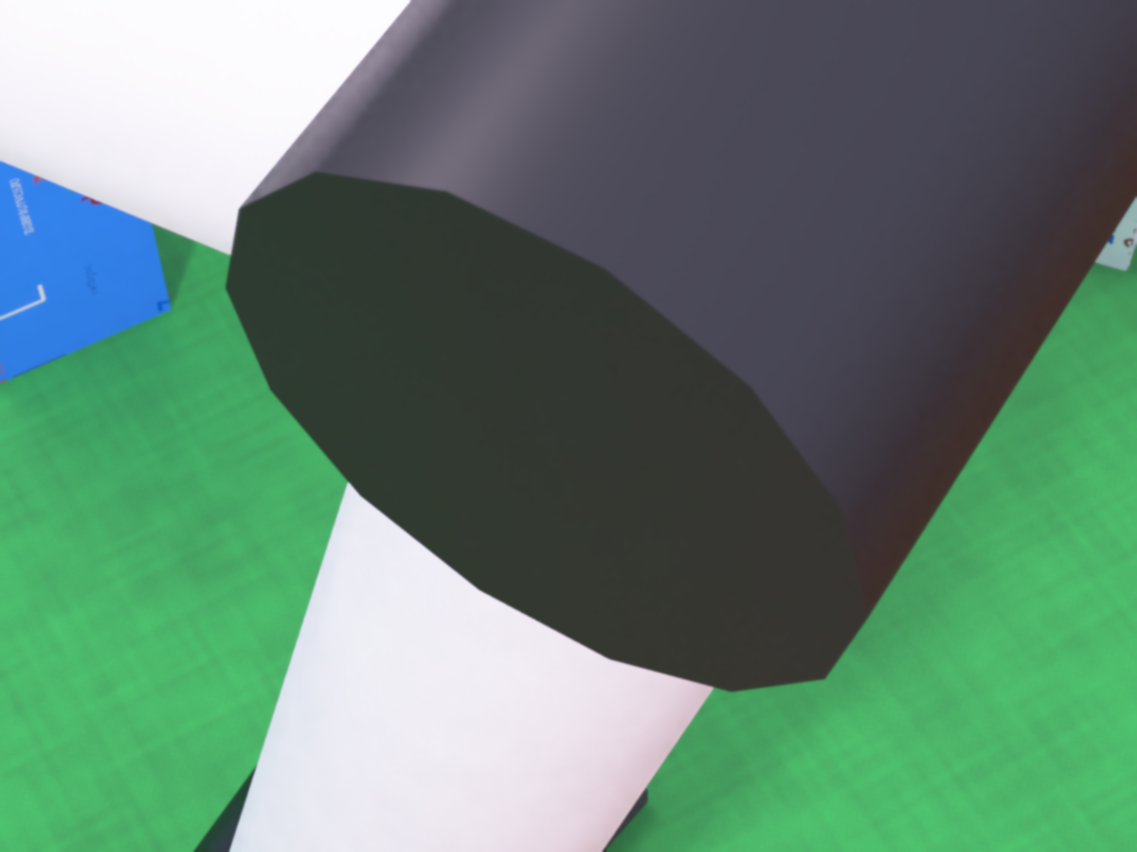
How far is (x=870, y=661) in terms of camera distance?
3.358 feet

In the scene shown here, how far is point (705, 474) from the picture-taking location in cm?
41.1

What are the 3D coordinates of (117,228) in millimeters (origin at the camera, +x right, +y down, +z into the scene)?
(-154, -67, 1056)

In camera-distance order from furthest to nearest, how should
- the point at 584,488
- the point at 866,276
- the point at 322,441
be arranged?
1. the point at 322,441
2. the point at 584,488
3. the point at 866,276

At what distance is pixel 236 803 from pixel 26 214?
0.264m

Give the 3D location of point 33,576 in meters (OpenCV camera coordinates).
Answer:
(-0.181, 0.051, 1.048)

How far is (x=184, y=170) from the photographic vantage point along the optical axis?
488 millimetres

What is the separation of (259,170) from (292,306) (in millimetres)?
40

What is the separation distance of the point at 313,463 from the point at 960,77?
0.675 metres

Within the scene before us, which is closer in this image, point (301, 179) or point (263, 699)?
point (301, 179)

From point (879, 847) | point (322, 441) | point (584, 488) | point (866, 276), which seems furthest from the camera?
point (879, 847)

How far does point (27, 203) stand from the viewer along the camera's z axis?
40.26 inches

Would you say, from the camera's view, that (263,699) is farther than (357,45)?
Yes

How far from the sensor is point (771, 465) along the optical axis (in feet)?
1.312

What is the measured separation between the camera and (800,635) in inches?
16.99

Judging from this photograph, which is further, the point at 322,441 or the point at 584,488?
the point at 322,441

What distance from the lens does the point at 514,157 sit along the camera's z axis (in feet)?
1.295

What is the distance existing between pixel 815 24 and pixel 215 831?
48.4 cm

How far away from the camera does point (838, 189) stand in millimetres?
401

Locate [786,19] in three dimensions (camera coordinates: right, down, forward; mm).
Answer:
(29, -53, 406)

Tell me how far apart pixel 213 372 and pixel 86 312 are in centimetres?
4.9

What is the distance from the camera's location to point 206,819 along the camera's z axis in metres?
0.998

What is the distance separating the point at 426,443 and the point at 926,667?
1.947 ft
